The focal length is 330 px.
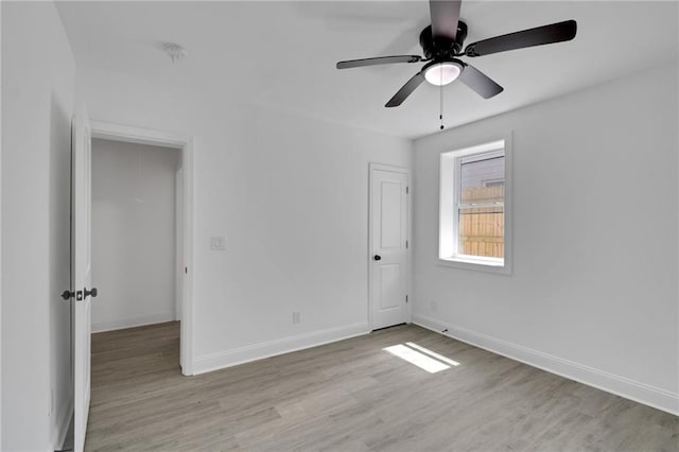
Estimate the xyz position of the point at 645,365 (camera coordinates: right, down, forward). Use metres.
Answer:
(2.31, 1.05, 2.47)

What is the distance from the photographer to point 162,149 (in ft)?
14.6

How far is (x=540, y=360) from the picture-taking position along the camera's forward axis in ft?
10.1

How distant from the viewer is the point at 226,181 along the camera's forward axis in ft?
10.1

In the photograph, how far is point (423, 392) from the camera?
2.64 meters

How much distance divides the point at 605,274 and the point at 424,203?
207 centimetres

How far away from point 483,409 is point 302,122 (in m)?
3.07

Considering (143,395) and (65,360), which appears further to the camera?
(143,395)

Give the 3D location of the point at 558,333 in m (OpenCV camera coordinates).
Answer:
(1.98, 0.98, 2.96)

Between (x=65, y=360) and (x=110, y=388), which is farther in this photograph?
(x=110, y=388)

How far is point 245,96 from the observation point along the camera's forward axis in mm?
3023

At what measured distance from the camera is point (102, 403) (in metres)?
2.41

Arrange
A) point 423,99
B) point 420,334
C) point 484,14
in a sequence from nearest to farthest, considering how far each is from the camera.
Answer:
point 484,14, point 423,99, point 420,334

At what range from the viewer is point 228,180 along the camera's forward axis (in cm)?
310

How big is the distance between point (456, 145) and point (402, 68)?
5.71 feet

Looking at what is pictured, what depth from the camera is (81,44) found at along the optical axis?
216cm

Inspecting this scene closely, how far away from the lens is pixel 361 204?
4.02 metres

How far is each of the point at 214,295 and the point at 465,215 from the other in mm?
3052

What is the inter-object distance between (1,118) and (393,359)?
10.7ft

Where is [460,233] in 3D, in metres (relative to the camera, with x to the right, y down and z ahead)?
(1.55, 0.10, 4.18)

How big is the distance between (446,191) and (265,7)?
120 inches

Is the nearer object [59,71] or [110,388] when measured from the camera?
[59,71]

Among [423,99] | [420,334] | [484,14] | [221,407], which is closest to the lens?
[484,14]
